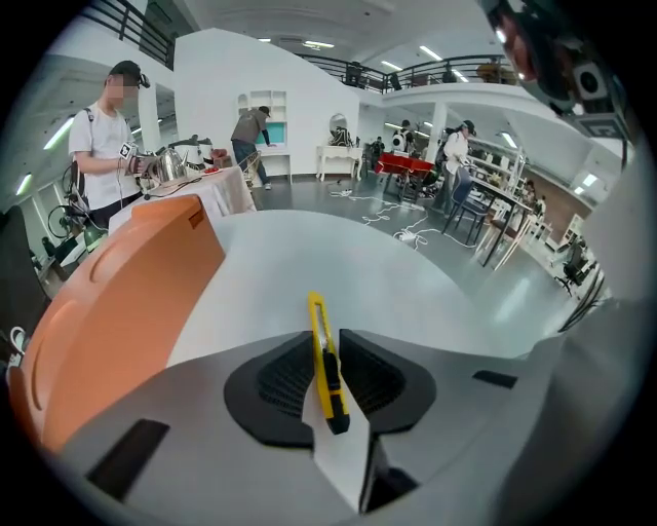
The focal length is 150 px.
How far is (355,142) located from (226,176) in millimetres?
3538

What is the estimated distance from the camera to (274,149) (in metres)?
2.392

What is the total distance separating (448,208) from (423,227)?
88.7cm

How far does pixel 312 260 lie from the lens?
16.9 centimetres

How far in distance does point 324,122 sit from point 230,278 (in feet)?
12.288

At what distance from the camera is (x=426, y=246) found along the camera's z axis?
54.60 inches

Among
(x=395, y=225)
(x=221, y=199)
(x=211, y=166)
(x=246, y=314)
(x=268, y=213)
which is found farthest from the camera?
(x=211, y=166)

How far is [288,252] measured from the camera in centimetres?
17.7

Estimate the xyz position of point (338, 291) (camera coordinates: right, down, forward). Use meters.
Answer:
(0.011, 0.030, 0.140)

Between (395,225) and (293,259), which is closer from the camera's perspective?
(293,259)

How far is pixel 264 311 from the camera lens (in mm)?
118

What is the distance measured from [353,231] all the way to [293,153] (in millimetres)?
3316

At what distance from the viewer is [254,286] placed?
136 mm

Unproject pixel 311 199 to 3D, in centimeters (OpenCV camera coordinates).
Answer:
(-20.7, -84.5, 212.4)

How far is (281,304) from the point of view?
4.92 inches

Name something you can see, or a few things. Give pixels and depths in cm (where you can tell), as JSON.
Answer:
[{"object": "yellow utility knife", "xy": [324, 353]}, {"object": "round white table", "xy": [338, 257], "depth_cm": 17.6}]

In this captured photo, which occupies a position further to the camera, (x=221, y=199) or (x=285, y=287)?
(x=221, y=199)

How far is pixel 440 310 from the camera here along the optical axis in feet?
0.409
